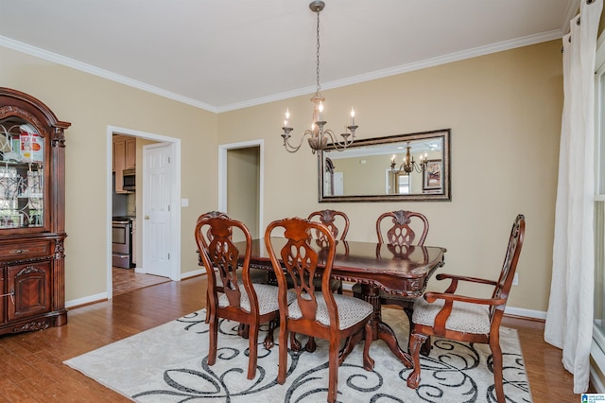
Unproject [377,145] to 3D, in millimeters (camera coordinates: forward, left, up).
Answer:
(3734, -868, 649)

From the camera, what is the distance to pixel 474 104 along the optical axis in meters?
3.23

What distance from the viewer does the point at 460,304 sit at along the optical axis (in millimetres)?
2072

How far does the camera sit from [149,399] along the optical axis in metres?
1.79

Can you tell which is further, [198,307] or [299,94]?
[299,94]

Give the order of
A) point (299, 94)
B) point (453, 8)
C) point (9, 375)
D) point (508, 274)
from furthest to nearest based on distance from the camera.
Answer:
point (299, 94) > point (453, 8) > point (9, 375) > point (508, 274)

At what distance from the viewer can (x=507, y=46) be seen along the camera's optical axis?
306 centimetres

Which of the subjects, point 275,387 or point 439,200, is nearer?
point 275,387

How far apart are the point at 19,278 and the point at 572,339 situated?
13.5ft

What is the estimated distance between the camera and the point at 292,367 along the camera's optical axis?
2.13m

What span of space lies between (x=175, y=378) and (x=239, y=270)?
6.27ft

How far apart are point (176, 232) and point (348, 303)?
10.7 ft

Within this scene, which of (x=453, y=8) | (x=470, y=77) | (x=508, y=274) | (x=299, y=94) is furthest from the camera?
(x=299, y=94)

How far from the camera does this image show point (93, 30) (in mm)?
2803

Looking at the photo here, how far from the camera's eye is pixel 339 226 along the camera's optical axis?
13.0 feet

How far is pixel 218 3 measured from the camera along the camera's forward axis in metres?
2.41

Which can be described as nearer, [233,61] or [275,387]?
[275,387]

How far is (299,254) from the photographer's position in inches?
70.0

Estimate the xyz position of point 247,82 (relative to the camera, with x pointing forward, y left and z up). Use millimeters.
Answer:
(4039, 691, 1482)

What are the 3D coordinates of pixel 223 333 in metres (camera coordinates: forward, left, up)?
(2.70, 0.66, -1.10)

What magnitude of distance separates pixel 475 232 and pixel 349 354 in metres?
1.85

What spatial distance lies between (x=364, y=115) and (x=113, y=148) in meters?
4.58

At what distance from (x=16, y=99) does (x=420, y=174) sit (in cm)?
375
